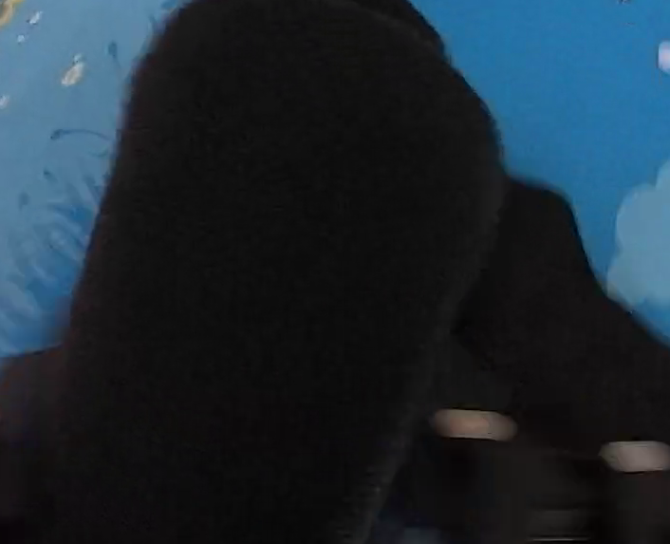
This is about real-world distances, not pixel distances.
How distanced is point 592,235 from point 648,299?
0.148 feet

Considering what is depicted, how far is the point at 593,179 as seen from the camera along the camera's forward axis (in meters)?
0.281

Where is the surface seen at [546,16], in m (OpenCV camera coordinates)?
(0.126, -0.136, 0.295)

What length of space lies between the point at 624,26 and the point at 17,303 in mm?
423

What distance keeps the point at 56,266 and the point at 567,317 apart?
306 millimetres

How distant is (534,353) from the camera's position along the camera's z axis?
0.253 meters

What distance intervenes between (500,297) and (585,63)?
139mm

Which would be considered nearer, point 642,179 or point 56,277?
point 642,179

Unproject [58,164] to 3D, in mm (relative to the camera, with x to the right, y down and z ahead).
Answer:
(-189, -71, 365)

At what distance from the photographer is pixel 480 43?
30.3 centimetres

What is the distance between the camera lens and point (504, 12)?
30.2cm

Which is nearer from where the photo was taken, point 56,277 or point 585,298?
point 585,298

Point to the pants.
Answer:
(255, 202)

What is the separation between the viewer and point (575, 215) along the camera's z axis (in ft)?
0.918

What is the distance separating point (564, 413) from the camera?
9.62 inches

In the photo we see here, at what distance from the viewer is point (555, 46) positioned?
29.2 centimetres

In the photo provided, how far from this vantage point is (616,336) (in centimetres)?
24.8
